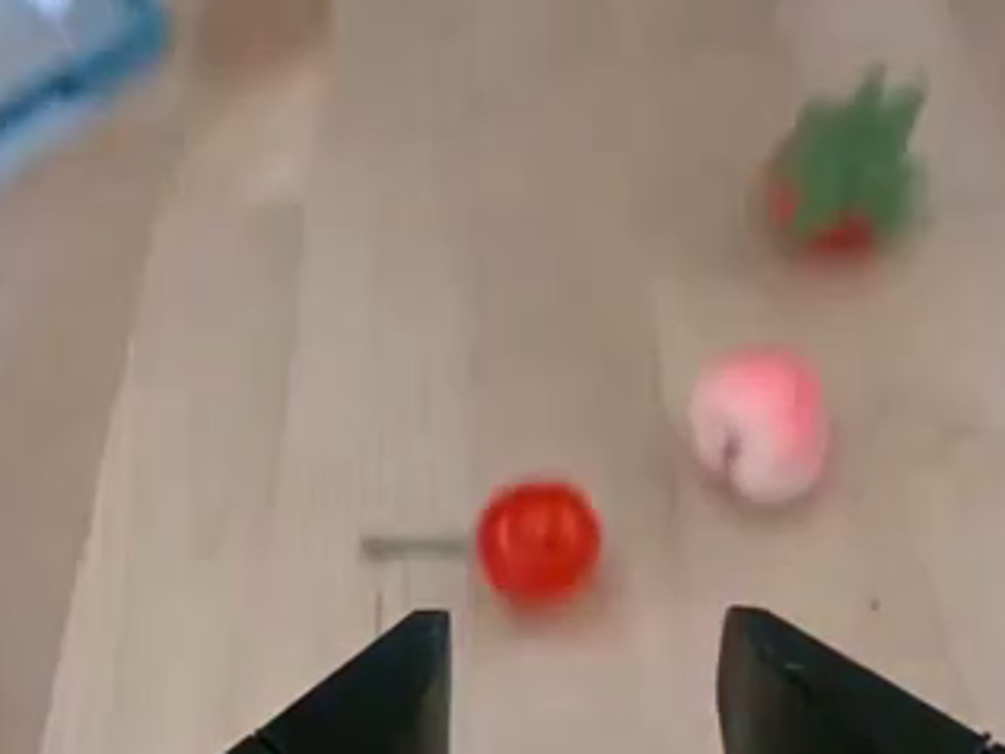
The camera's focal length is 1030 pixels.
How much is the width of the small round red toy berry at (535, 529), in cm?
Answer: About 2.4 cm across.
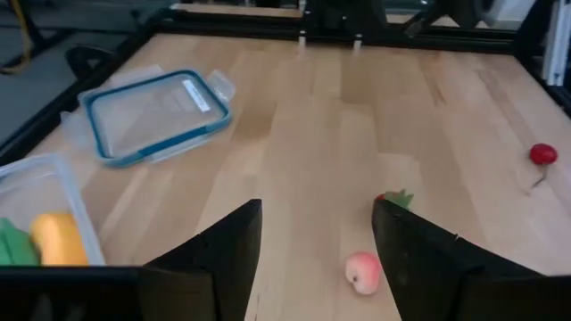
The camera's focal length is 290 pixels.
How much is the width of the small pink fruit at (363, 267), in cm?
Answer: About 2.7 cm across.
